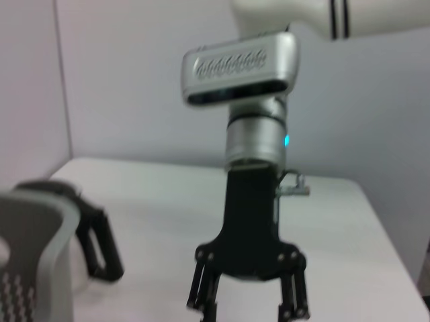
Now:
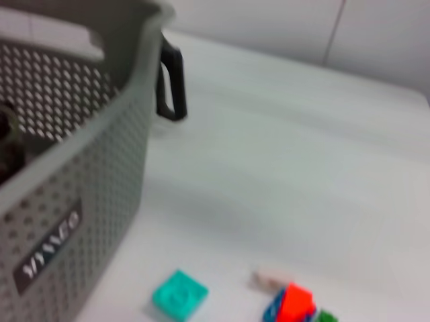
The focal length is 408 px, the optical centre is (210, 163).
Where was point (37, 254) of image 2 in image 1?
out of view
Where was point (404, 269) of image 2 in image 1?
out of view
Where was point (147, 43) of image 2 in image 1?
[45, 279]
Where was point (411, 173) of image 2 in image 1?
[366, 286]
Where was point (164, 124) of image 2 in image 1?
[100, 284]
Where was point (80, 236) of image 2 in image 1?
out of view
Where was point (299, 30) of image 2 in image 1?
[227, 141]
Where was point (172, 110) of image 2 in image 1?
[106, 268]
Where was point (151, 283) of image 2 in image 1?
out of view
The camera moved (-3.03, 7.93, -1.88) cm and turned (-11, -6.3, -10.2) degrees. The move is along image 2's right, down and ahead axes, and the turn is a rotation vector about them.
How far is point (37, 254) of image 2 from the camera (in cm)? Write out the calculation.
In image 1: out of view, so can't triangulate
Depth by eye ≈ 20.3 cm
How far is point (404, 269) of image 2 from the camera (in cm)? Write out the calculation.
In image 1: out of view, so can't triangulate
Depth by eye ≈ 38.4 cm
